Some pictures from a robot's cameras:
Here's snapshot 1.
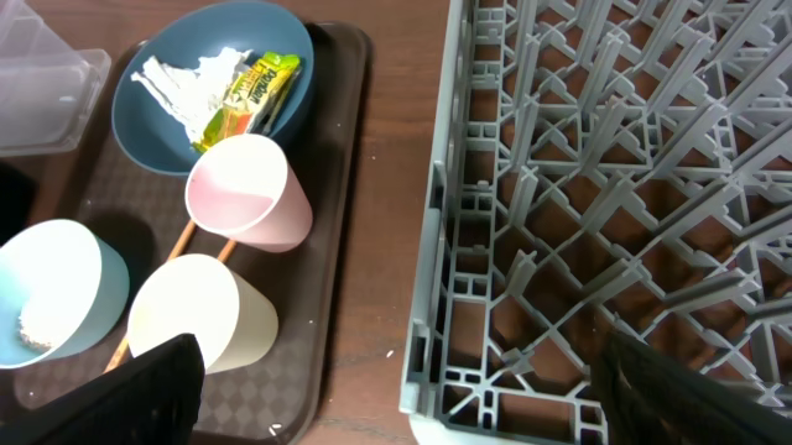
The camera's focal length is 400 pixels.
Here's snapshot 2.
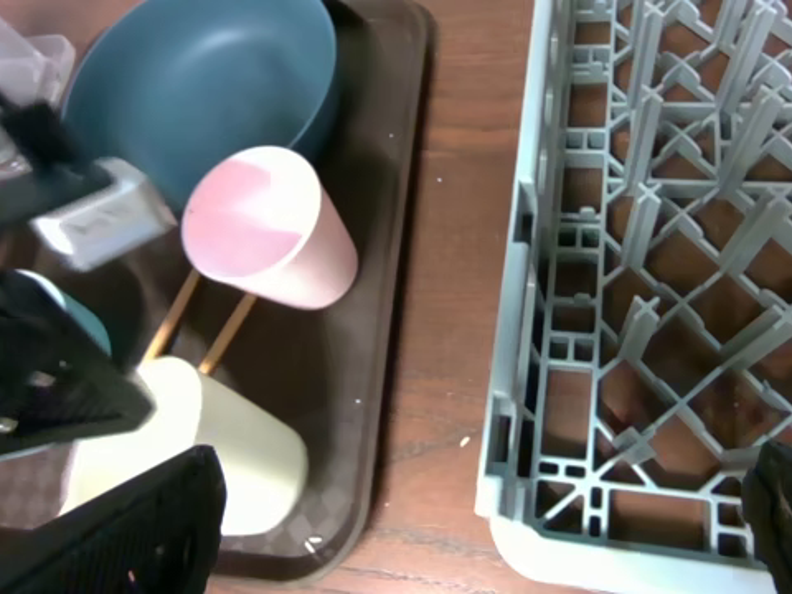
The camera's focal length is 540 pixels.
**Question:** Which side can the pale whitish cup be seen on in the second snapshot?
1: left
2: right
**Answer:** 1

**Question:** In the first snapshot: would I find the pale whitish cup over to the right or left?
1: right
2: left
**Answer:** 2

